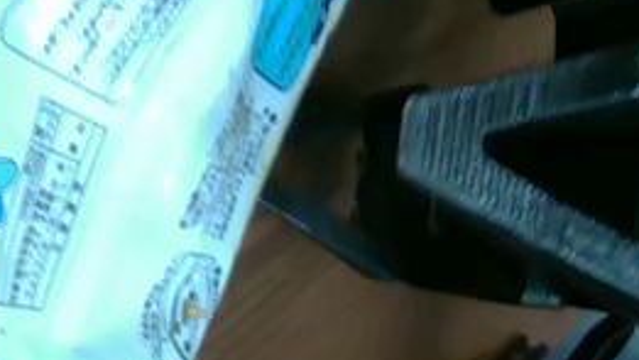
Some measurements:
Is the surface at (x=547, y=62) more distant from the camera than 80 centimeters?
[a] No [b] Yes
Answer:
[a] No
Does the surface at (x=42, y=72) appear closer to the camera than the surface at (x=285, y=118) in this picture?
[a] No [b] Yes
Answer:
[b] Yes
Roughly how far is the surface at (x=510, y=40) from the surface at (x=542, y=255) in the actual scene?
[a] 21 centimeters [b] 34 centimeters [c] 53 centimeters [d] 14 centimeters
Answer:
[a] 21 centimeters
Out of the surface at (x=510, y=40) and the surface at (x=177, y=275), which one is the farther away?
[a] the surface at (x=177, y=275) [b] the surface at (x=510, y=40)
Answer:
[b] the surface at (x=510, y=40)
